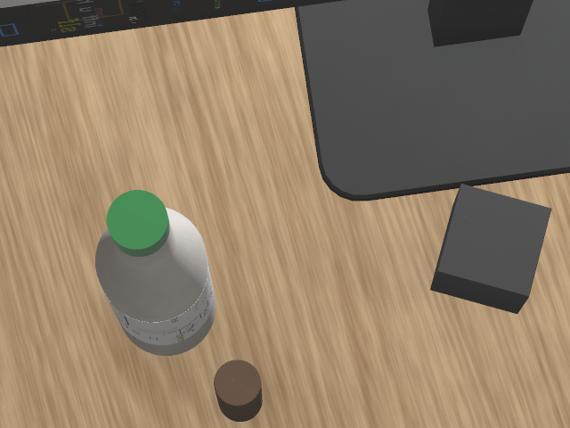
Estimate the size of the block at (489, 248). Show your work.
Actual span ≈ 5.6 cm
Edge pixels: (445, 236), (537, 261)
Apparent span = √((537 − 445)² + (261 − 236)²) = 95 px
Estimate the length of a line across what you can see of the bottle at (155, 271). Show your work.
Actual span ≈ 5.9 cm
Edge pixels: (106, 296), (204, 247)
Apparent span = √((204 − 106)² + (296 − 247)²) = 110 px
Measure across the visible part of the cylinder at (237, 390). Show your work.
Actual span ≈ 2.6 cm
Edge pixels: (216, 395), (261, 386)
Apparent span = √((261 − 216)² + (395 − 386)²) = 46 px
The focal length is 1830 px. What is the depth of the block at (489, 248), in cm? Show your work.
Depth = focal length × actual span ÷ apparent span = 1830 × 5.6 ÷ 95 = 107.9 cm
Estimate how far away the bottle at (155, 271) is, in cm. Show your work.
Depth = focal length × actual span ÷ apparent span = 1830 × 5.9 ÷ 110 = 98.2 cm
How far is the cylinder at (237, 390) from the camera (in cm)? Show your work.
Depth = focal length × actual span ÷ apparent span = 1830 × 2.6 ÷ 46 = 103.4 cm
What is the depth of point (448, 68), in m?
1.144
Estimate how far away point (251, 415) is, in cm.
108.6
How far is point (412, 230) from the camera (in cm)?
113.0
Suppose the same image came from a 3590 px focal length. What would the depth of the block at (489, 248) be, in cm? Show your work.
Depth = focal length × actual span ÷ apparent span = 3590 × 5.6 ÷ 95 = 211.6 cm
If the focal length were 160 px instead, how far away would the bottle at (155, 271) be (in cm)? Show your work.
Depth = focal length × actual span ÷ apparent span = 160 × 5.9 ÷ 110 = 8.6 cm
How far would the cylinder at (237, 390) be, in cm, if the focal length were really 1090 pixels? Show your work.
Depth = focal length × actual span ÷ apparent span = 1090 × 2.6 ÷ 46 = 61.6 cm
